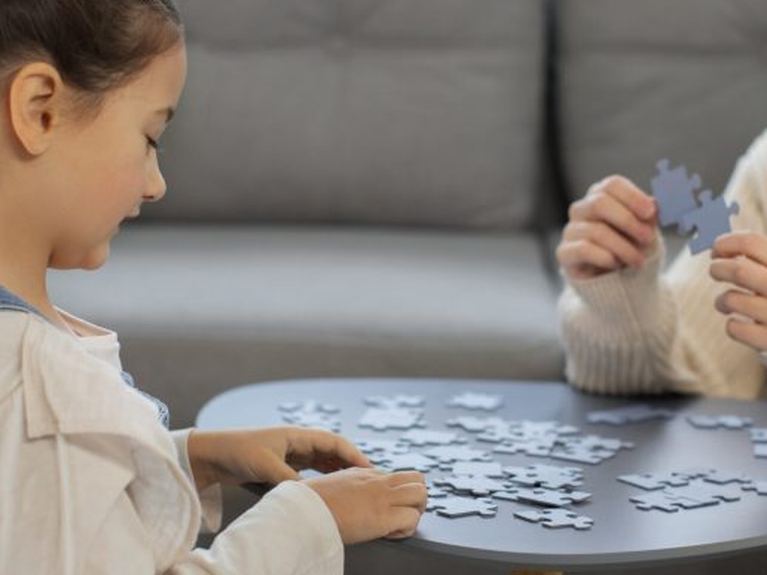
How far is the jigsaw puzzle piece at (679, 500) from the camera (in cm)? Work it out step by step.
Opposite edges: (630, 500), (739, 500)
Physical span ≈ 8.5 cm
Span in pixels = 739 − 630 = 109 px
Focal length ≈ 1630 px
Distance from the camera = focal length × physical span ÷ span in pixels = 1630 × 8.5 ÷ 109 = 127.1 cm
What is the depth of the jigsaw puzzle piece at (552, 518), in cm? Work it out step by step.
Opposite edges: (512, 515), (592, 522)
Physical span ≈ 6.0 cm
Span in pixels = √((592 − 512)² + (522 − 515)²) = 80 px
Distance from the camera = focal length × physical span ÷ span in pixels = 1630 × 6.0 ÷ 80 = 122.2 cm
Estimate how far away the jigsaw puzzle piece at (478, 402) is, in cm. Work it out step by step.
Opposite edges: (450, 398), (501, 403)
Physical span ≈ 5.0 cm
Span in pixels = √((501 − 450)² + (403 − 398)²) = 51 px
Distance from the camera = focal length × physical span ÷ span in pixels = 1630 × 5.0 ÷ 51 = 159.8 cm
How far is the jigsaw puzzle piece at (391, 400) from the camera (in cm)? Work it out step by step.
Opposite edges: (365, 400), (425, 402)
Physical span ≈ 5.8 cm
Span in pixels = √((425 − 365)² + (402 − 400)²) = 60 px
Distance from the camera = focal length × physical span ÷ span in pixels = 1630 × 5.8 ÷ 60 = 157.6 cm
